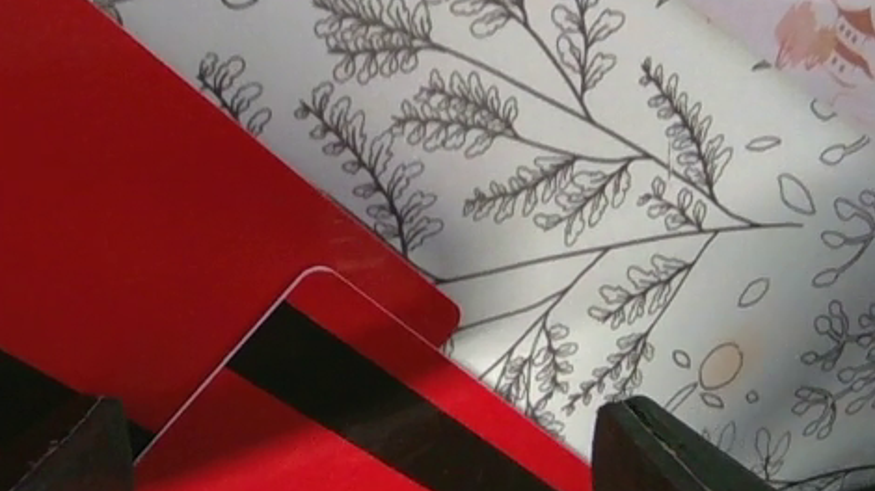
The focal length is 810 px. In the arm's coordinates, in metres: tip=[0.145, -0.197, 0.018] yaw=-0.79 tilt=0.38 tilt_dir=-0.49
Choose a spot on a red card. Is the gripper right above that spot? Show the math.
Red card: at (349, 477)
Going straight down, the gripper lands at: (330, 380)
Gap right in the picture: about 0.002 m
Gap up in the picture: about -0.016 m
Picture right, in the arm's axes = (cos(yaw), sin(yaw)) = (cos(-0.79), sin(-0.79)) = (0.704, -0.710)
Picture up, in the arm's axes = (-sin(yaw), cos(yaw)) = (0.710, 0.704)
Move = gap right * picture right + gap up * picture up = 0.002 * (0.704, -0.710) + (-0.016) * (0.710, 0.704) = (-0.010, -0.013) m
Goal = tip + move = (0.145, -0.197) + (-0.010, -0.013) = (0.135, -0.210) m
Distance to move = sqrt((-0.010)^2 + (-0.013)^2) = 0.016 m
Lined up (within 0.02 m)? 0.016 < 0.02, so yes
